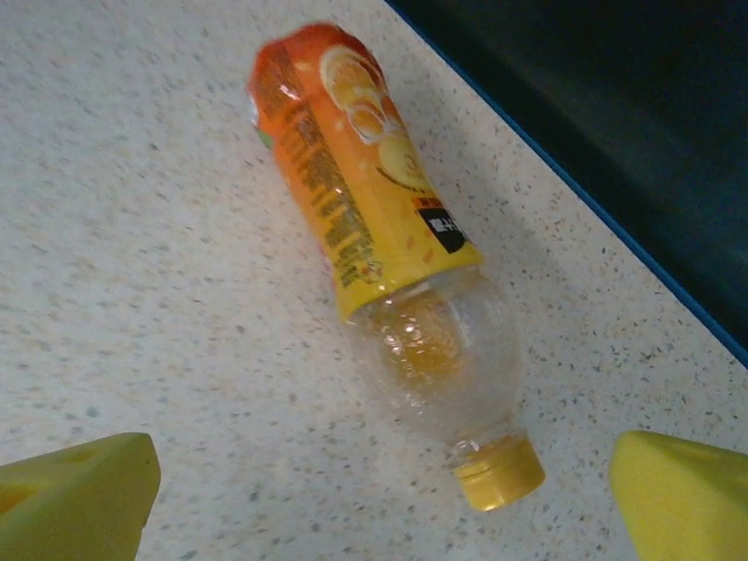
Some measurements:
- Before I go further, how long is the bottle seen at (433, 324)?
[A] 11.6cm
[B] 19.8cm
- B
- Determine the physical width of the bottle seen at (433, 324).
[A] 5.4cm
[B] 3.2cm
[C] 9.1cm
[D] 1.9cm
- A
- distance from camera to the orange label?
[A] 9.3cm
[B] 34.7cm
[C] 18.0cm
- C
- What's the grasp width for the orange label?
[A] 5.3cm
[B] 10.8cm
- A
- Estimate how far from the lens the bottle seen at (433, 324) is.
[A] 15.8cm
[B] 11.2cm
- A
